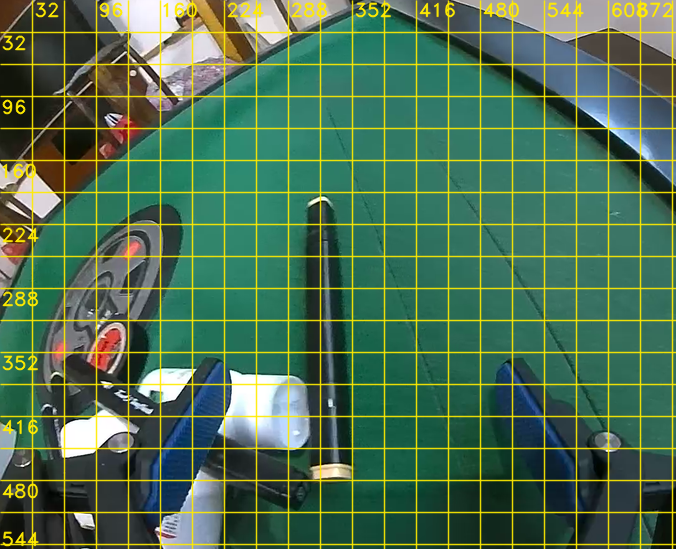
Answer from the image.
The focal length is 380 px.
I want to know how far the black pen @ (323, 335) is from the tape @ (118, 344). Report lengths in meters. about 0.152 m
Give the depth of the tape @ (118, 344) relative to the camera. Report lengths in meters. about 0.216 m
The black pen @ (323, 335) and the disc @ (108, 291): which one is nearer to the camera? the black pen
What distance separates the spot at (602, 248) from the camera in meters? about 0.129 m
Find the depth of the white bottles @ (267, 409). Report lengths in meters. about 0.124 m
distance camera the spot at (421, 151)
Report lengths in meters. about 0.216 m
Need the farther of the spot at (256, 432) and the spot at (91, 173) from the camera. the spot at (91, 173)
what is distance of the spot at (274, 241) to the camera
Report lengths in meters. about 0.227 m
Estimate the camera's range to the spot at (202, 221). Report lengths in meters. about 0.285 m
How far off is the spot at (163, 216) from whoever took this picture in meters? about 0.328 m
